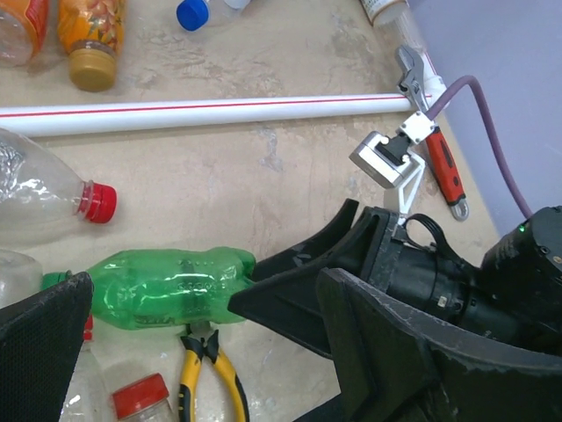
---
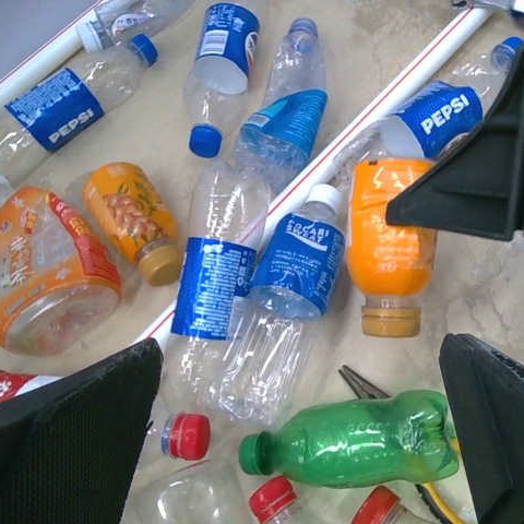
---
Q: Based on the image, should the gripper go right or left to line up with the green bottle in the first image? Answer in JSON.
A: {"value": "left"}
